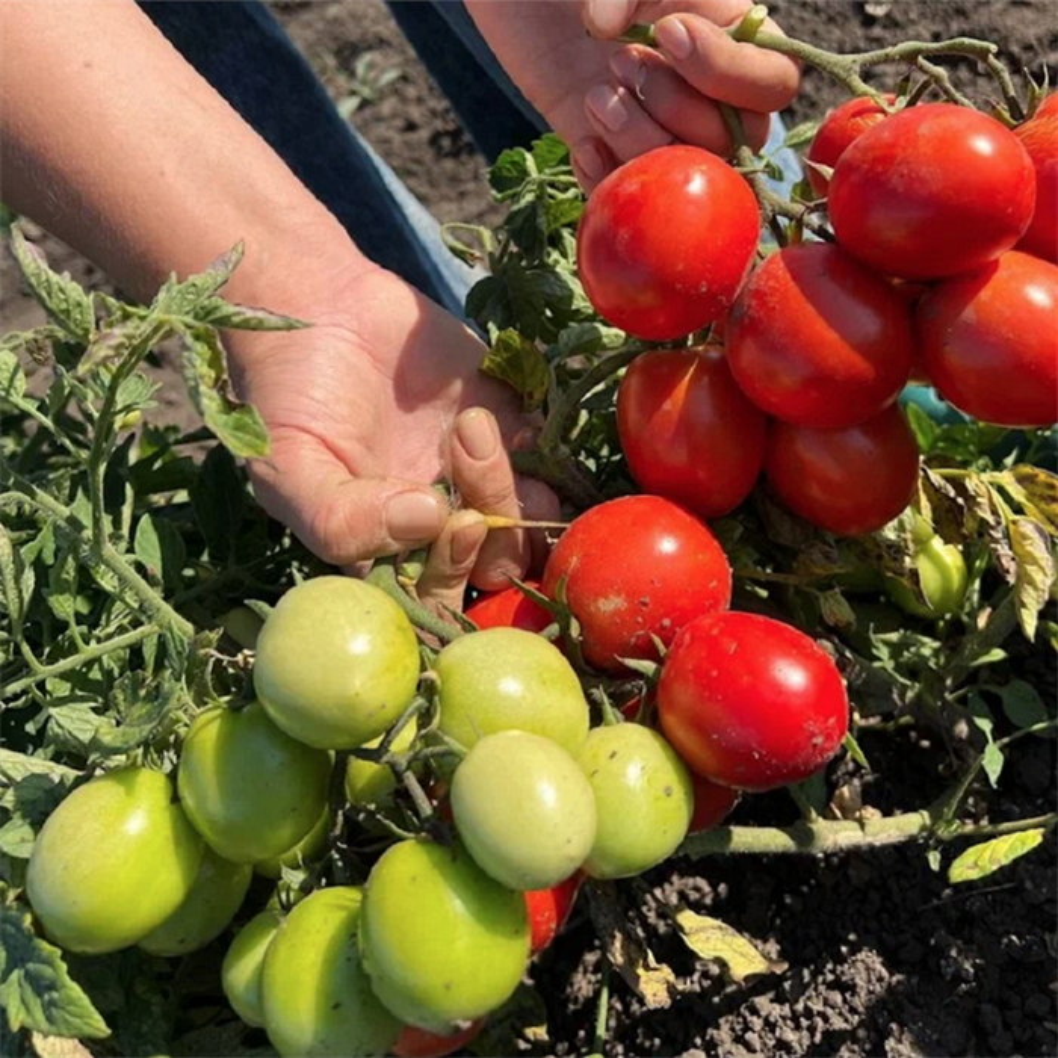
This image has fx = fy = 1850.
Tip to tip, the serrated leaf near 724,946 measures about 5 cm.
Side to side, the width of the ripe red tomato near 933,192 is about 6 cm.
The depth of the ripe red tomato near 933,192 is 60 cm.
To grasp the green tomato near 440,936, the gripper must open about 5 cm.
